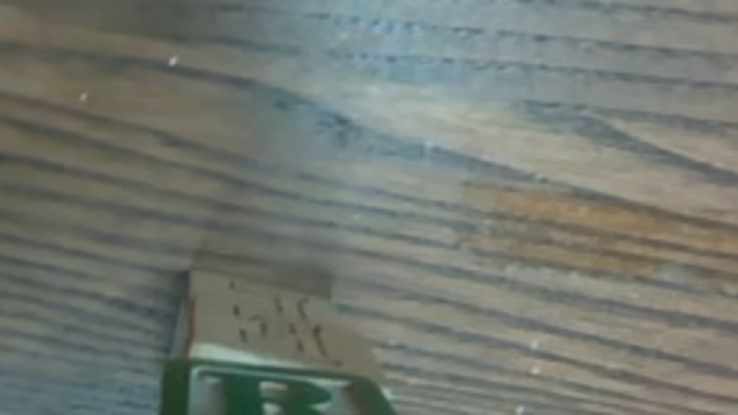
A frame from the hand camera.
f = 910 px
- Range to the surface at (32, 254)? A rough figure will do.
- 177 mm
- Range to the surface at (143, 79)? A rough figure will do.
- 177 mm
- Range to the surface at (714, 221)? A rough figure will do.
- 204 mm
